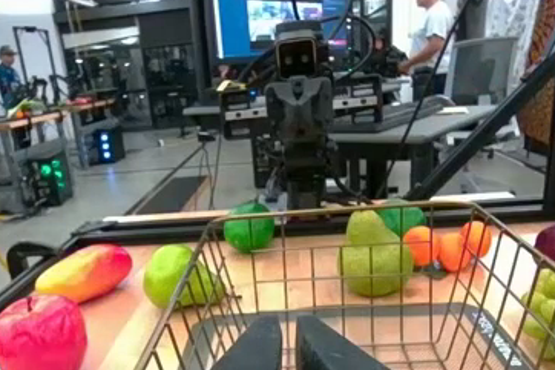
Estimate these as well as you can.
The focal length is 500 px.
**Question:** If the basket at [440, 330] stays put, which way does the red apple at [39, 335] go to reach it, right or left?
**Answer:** right

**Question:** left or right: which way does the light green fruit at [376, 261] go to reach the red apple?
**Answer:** left

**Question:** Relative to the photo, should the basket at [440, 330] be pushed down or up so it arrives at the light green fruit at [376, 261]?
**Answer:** up

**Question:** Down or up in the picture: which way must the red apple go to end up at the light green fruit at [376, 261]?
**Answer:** up

